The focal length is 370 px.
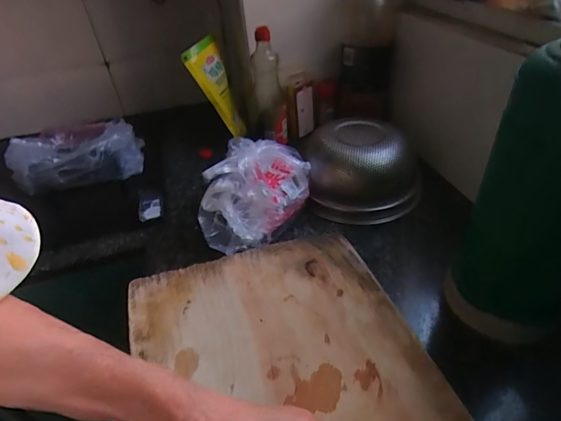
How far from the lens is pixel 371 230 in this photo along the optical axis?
1.933 ft

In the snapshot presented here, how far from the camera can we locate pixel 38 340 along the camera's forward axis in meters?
0.260

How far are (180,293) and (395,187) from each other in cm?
36.4

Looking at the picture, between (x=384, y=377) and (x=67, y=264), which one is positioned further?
(x=67, y=264)

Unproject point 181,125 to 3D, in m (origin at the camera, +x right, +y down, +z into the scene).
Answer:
(-0.237, -0.205, 0.891)

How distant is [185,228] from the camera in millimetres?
612

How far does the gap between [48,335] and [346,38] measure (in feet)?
2.705

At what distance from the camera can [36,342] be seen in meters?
0.259

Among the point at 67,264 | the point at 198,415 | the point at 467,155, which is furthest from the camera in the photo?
the point at 467,155

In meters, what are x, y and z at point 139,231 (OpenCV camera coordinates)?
(-0.235, 0.035, 0.622)

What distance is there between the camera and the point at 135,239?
61.0 centimetres

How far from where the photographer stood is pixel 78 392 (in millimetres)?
260

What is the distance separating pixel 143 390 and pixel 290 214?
36.0 centimetres

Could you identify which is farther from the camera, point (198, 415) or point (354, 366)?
point (354, 366)

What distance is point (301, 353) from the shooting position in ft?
1.303

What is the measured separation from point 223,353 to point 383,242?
298 mm

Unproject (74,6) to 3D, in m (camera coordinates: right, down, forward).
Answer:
(-0.455, -0.452, 0.825)

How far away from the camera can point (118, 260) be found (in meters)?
0.586

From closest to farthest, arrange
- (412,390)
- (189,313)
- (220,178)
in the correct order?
(412,390) → (189,313) → (220,178)

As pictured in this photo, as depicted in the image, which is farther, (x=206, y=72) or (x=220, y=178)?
(x=206, y=72)

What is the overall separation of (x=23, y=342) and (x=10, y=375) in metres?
0.021

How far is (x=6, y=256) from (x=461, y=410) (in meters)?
0.399

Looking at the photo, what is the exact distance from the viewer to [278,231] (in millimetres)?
563
